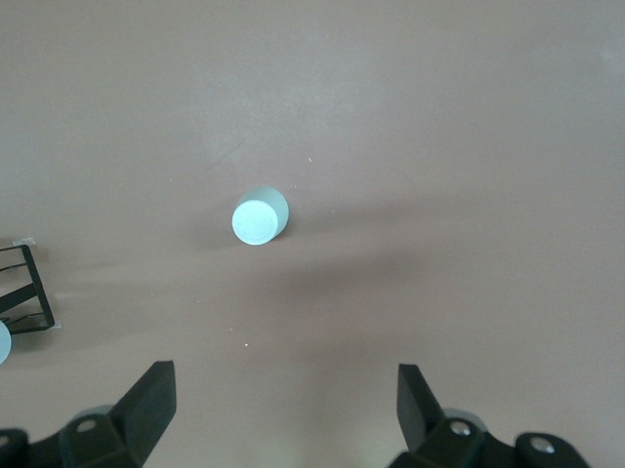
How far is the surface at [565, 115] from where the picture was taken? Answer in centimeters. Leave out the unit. 51.9
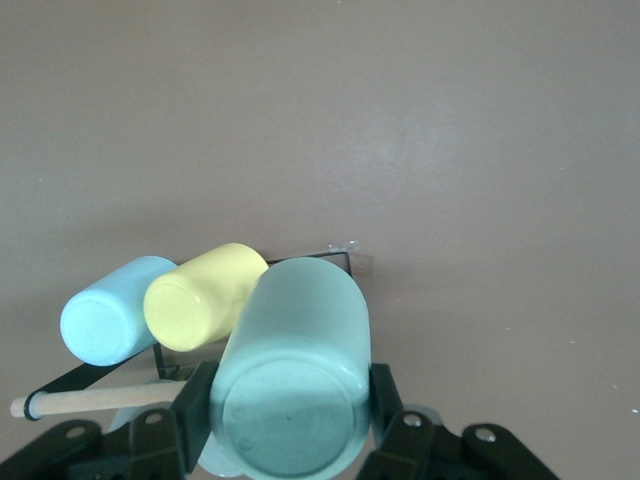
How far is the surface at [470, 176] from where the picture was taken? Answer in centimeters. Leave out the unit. 40.2
